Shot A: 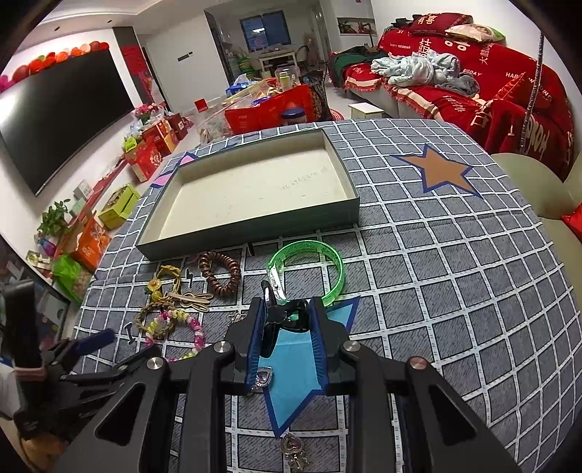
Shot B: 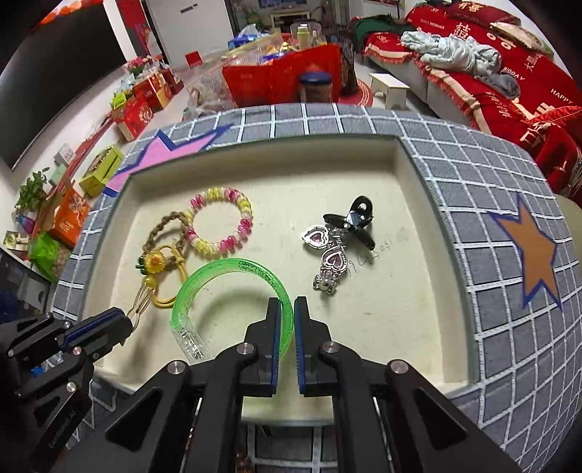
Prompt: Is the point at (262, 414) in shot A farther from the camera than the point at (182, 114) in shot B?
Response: No.

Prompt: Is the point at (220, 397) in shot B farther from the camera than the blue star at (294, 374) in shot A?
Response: No.

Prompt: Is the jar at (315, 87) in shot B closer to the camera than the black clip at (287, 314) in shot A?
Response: No.

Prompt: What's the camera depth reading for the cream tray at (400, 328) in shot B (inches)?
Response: 5.1 inches.

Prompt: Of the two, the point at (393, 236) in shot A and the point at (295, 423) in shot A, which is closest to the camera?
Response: The point at (295, 423) in shot A.

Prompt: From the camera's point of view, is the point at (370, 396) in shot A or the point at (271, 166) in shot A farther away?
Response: The point at (271, 166) in shot A.

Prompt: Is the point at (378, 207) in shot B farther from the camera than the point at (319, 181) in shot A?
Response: No.

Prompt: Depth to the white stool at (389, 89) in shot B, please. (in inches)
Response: 42.0 inches.

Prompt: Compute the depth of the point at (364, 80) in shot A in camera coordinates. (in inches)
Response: 57.9 inches.

